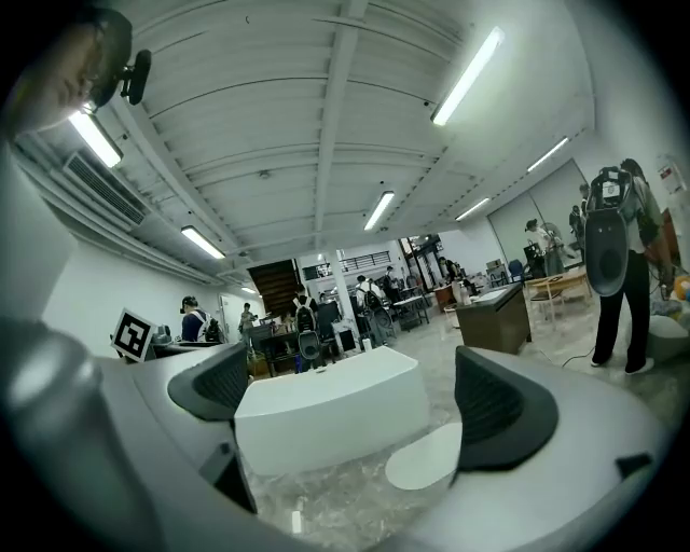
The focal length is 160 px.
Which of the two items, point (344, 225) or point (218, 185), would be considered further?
point (344, 225)

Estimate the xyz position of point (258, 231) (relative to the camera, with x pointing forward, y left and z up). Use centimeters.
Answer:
(287.3, 171.8, 80.5)

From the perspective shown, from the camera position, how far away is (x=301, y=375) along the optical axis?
54.59 inches

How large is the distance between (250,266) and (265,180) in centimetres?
251.2

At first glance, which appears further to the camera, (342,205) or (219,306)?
(219,306)

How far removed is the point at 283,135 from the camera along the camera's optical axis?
4.247 feet

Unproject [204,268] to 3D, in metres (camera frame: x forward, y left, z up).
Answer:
(3.242, 3.491, 0.097)

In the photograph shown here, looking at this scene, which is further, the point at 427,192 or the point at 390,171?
the point at 427,192

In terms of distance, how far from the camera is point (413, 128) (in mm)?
1522

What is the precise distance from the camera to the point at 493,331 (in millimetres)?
1113

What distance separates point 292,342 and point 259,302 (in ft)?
8.152

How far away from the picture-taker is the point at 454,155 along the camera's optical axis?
1.842 meters

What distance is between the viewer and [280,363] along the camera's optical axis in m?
3.221

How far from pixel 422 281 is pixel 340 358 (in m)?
3.331

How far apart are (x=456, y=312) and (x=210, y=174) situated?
3085 mm

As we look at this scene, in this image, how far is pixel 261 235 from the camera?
3.054 meters

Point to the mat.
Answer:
(425, 455)

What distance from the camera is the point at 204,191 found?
1524 millimetres
